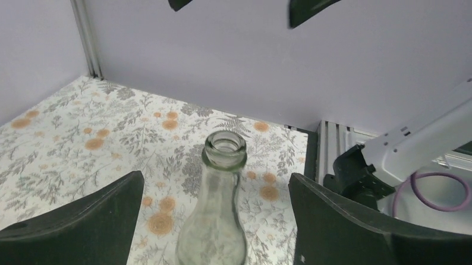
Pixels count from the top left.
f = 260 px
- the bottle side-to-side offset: left: 0.007 metres
